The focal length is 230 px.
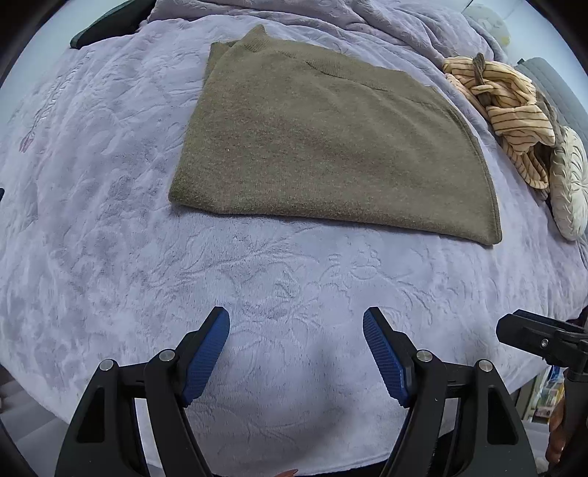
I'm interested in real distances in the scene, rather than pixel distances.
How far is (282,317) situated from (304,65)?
1.024 feet

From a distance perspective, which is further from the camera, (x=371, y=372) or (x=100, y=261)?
(x=371, y=372)

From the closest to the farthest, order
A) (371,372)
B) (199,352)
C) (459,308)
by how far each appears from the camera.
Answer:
(199,352) < (371,372) < (459,308)

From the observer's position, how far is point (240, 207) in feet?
0.594

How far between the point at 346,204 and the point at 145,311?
19.6cm

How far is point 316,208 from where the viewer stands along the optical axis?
0.192 meters

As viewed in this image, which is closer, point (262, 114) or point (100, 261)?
point (100, 261)

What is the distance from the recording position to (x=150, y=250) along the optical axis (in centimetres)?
16.0

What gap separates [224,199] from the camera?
0.582 ft

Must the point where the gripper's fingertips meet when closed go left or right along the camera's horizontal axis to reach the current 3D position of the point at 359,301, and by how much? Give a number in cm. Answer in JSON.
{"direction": "right", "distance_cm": 6.0}

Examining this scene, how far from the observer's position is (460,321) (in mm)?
223

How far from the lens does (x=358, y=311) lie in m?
0.194

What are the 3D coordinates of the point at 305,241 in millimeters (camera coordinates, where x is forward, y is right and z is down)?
(199, 9, -8)

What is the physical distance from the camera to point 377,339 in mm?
95

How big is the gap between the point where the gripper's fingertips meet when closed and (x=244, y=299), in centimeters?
5.9

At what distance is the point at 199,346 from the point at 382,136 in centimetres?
27.9

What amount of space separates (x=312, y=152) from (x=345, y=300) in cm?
14.4

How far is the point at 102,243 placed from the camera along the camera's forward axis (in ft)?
0.489

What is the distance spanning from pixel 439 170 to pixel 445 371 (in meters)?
0.286

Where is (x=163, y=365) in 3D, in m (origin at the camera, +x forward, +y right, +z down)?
(0.065, -0.048, 0.042)

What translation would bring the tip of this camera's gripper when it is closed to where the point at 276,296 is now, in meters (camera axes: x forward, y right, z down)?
(0.052, -0.015, 0.003)

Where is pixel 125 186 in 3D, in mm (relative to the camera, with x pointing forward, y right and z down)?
(164, -161, -60)

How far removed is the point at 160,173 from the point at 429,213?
28.4cm

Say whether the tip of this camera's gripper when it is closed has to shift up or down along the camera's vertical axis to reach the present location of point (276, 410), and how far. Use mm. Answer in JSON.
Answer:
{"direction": "down", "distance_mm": 99}

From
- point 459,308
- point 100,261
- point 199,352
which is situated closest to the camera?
point 199,352

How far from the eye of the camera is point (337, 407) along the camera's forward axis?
0.166 meters
